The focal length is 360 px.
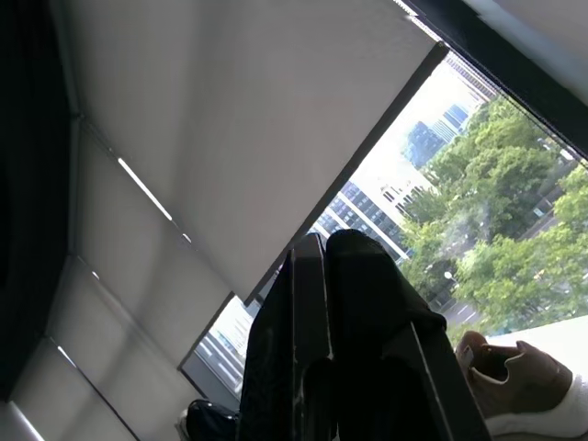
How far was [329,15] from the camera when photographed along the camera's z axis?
0.800 m

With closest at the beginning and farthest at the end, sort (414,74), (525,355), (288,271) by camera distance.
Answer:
(288,271), (525,355), (414,74)

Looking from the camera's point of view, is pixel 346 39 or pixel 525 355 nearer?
pixel 525 355

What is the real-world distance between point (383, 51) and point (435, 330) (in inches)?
33.07

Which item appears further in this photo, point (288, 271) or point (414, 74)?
point (414, 74)

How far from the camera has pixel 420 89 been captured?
804 millimetres

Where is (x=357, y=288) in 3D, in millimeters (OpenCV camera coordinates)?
(12, 12, 67)

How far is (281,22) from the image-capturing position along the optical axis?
850 millimetres

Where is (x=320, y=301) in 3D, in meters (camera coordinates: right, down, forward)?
(0.005, 0.014, 0.065)

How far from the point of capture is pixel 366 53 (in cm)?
80.5

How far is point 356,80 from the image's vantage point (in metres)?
0.840

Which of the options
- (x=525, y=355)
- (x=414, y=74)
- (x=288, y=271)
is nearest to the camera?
(x=288, y=271)

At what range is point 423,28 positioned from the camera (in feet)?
2.434

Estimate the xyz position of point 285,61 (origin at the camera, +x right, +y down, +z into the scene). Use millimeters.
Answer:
(-15, -393, 890)

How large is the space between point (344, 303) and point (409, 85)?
2.748 ft

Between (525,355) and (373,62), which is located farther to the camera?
(373,62)

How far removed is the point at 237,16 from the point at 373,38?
0.344 meters

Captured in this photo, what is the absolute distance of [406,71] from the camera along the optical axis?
0.788m

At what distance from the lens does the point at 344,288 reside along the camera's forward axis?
6.8cm

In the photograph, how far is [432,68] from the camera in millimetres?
769

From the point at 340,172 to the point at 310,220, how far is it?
0.659ft

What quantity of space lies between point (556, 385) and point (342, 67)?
713 millimetres

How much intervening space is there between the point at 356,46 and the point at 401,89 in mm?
139
